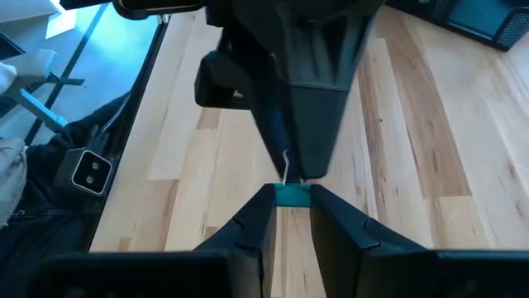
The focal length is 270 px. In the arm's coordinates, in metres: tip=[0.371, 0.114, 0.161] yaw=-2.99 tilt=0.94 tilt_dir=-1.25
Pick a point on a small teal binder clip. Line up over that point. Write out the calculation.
Small teal binder clip: at (290, 196)
Where the gripper would land: (295, 194)
Gap right in the picture ≈ -0.001 m
Gap up in the picture ≈ -0.002 m
Picture right, in the arm's axes = (cos(yaw), sin(yaw)) = (cos(-2.99), sin(-2.99)) = (-0.989, -0.151)
Picture up, in the arm's axes = (-sin(yaw), cos(yaw)) = (0.151, -0.989)
Move = gap right × picture right + gap up × picture up = -0.001 × (-0.989, -0.151) + (-0.002) × (0.151, -0.989) = (0.001, 0.002) m
New position = tip + move = (0.371, 0.114) + (0.001, 0.002) = (0.372, 0.116) m
Distance to move = √(0.001² + 0.002²) = 0.002 m
Lined up before the move (within 0.02 m)? 0.002 < 0.02, so yes
